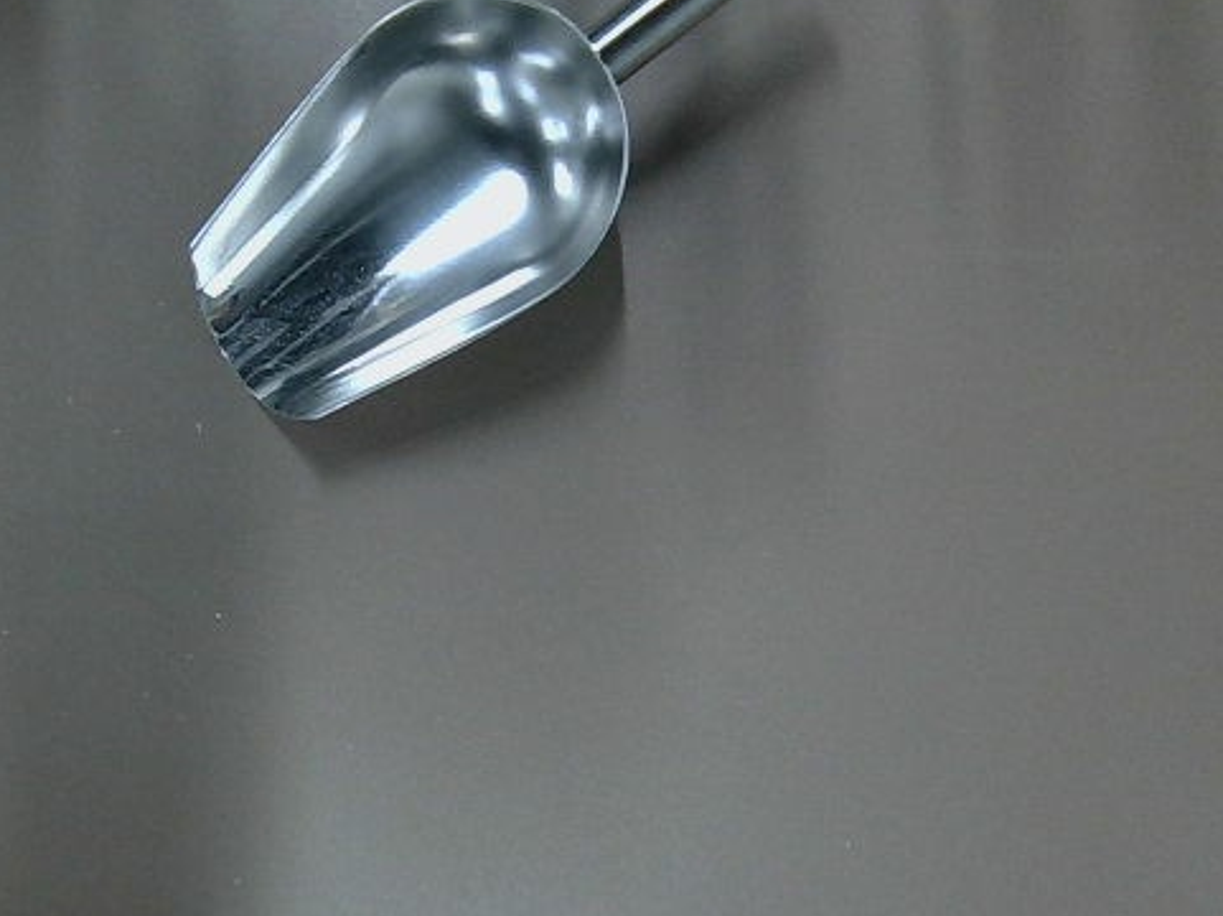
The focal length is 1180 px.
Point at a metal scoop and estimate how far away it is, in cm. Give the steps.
Pixel: (438, 187)
Opposite edges: (358, 44), (596, 248)
Size in pixels = √((596 - 358)² + (248 - 44)²) = 313 px
Actual size ≈ 9.3 cm
Distance = focal length × actual size / size in pixels = 1180 × 9.3 / 313 = 35.1 cm
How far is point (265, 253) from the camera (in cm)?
36.5
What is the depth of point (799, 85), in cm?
38.5
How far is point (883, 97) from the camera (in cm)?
38.4
